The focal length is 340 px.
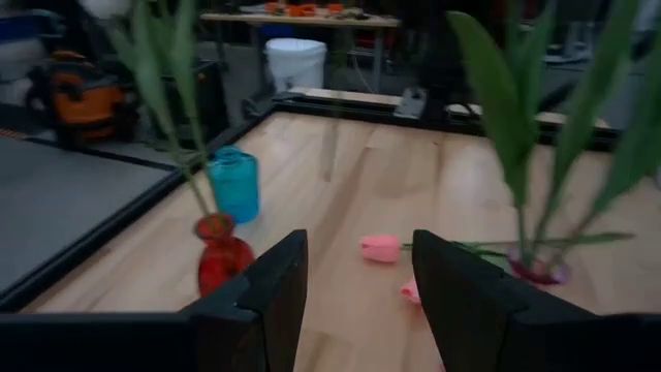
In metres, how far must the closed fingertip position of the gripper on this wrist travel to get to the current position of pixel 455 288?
0.04

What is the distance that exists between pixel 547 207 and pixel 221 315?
0.21m

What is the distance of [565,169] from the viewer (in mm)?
193

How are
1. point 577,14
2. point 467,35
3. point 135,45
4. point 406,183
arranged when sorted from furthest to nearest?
point 577,14 > point 406,183 > point 135,45 > point 467,35

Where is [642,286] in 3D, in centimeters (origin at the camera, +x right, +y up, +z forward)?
(34.4, -10.8, 36.7)

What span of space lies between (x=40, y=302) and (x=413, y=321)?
15.71 inches

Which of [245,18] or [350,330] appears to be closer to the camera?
[350,330]

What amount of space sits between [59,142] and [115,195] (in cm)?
98.4

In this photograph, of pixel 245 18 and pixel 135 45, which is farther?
pixel 245 18

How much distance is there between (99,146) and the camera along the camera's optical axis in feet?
7.97

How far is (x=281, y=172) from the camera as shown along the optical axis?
582mm

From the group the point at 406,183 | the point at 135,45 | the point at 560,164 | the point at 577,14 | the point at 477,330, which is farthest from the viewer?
the point at 577,14

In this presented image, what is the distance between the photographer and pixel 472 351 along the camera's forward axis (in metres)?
0.07

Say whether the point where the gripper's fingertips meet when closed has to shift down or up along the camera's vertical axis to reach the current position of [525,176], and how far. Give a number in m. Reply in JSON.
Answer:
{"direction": "up", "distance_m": 0.026}

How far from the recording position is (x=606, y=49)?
0.545ft

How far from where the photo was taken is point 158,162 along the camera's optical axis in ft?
7.29

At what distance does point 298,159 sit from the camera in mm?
616

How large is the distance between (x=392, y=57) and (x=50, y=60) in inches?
115.33

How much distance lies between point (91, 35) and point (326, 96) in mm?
3302

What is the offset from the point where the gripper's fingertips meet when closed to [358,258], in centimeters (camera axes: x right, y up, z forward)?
(2.2, -6.6, 29.9)

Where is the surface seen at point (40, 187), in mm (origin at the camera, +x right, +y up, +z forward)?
(-1757, 9, 1992)

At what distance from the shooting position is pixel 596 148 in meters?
0.63

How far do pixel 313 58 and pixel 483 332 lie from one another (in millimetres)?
2563

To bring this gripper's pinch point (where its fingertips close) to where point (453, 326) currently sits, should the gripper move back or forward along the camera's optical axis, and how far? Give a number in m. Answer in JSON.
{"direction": "back", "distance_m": 0.031}

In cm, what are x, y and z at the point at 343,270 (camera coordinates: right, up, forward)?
(1.3, -9.6, 39.5)

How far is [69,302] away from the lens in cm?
35.9

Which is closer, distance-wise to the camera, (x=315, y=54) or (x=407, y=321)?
(x=407, y=321)
